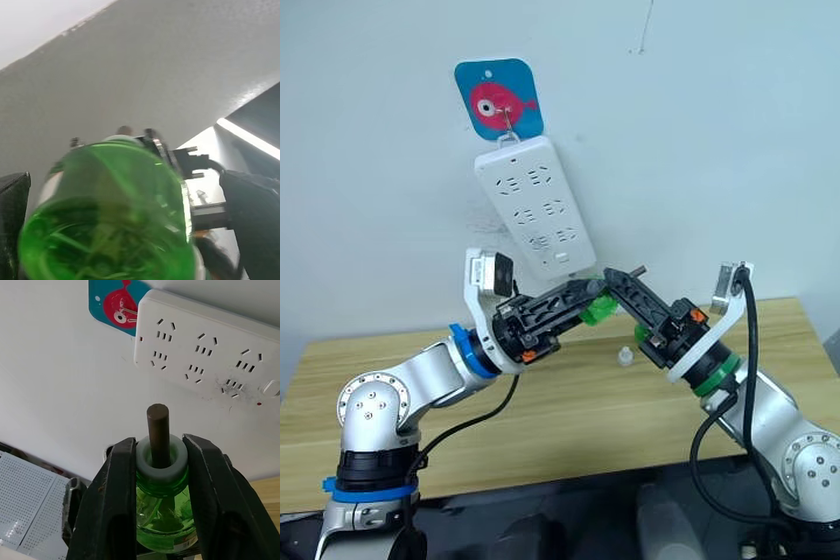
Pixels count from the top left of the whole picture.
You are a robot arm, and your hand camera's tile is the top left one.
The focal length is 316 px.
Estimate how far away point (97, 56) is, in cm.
69.1
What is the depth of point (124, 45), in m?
0.693
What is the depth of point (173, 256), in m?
0.075
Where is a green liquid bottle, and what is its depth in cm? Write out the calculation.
Pixel: (108, 228)
Opposite edges: (19, 237), (190, 224)
Size in pixels = sqrt((190 - 19)^2 + (237 - 224)^2) = 171 px
True size: about 4.1 cm
Distance from the camera = focal length * true size / size in pixels = 316 * 4.1 / 171 = 7.6 cm
